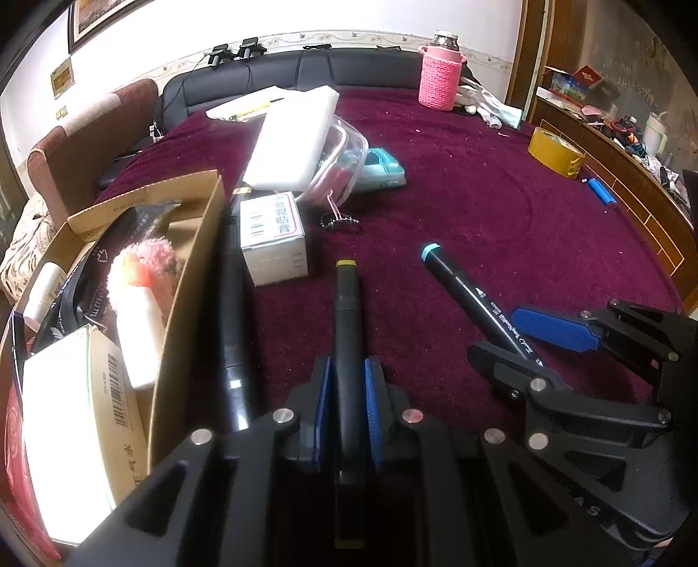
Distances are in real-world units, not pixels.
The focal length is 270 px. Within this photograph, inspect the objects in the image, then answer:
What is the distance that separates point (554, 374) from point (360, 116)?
44.2 centimetres

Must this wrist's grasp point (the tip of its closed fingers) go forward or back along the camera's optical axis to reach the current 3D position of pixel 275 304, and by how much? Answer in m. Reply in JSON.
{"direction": "forward", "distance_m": 0.022}

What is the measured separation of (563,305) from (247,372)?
21.9 cm

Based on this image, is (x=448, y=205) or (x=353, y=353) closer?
(x=353, y=353)

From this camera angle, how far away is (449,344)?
14.1cm

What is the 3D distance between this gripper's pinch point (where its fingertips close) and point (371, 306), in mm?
39

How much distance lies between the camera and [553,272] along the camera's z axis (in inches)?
7.05

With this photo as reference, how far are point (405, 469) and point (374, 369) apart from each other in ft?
0.159

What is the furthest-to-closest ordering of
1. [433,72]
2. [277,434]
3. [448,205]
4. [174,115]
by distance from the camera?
[174,115]
[433,72]
[448,205]
[277,434]

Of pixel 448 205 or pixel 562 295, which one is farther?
pixel 448 205

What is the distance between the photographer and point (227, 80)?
0.954 metres

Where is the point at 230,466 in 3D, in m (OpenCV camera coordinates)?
(-0.035, 0.051, 0.062)

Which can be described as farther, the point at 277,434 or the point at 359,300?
the point at 359,300

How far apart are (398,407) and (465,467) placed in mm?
31

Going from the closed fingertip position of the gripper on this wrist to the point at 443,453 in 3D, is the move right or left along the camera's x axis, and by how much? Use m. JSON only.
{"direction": "right", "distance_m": 0.026}

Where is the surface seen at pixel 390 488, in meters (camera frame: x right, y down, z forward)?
(0.019, 0.088, 0.097)

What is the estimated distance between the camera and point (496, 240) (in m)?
0.197

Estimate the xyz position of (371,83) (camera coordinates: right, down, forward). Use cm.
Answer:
(11.5, -109.9, 108.5)

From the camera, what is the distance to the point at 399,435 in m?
0.074

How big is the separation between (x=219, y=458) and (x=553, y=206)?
377mm

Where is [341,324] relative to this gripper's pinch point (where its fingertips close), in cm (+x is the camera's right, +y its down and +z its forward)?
(-0.4, -2.0, 0.1)

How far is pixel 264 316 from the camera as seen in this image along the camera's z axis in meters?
0.147

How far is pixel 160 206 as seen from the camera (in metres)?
0.155

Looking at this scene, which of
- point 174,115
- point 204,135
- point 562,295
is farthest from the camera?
point 174,115

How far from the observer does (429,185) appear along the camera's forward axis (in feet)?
0.787

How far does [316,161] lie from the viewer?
0.532 ft

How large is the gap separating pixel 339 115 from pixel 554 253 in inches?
14.61
